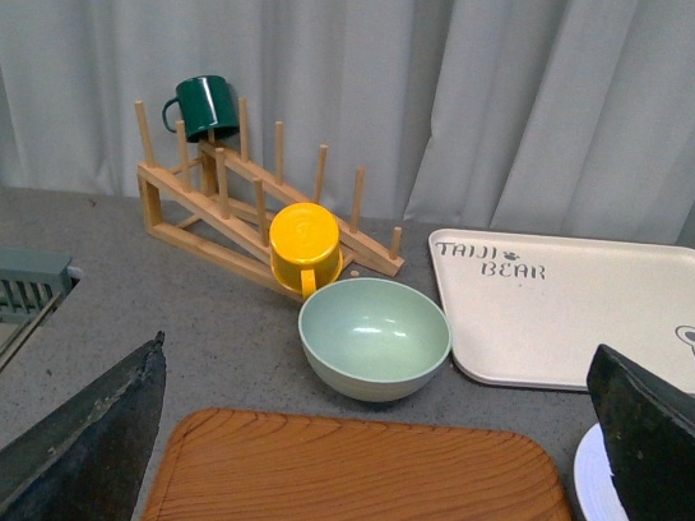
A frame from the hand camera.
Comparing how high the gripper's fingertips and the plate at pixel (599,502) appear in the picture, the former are higher.
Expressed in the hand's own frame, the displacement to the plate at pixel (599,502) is 0.183 metres right, 0.253 metres down and 0.145 metres forward.
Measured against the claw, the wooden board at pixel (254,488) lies left.
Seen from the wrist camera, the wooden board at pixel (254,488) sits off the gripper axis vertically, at 0.257 metres down.
